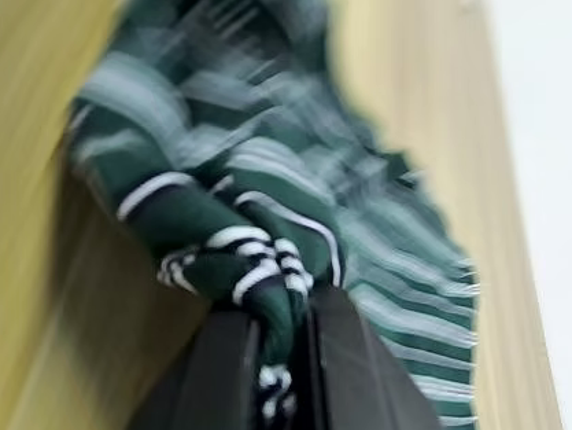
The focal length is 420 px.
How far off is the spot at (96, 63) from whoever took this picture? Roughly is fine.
About 14 centimeters.
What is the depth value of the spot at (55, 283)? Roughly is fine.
About 11 centimeters.
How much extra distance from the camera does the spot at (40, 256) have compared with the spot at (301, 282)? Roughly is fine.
About 3 centimeters.
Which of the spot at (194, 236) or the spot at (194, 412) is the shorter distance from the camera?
The spot at (194, 412).
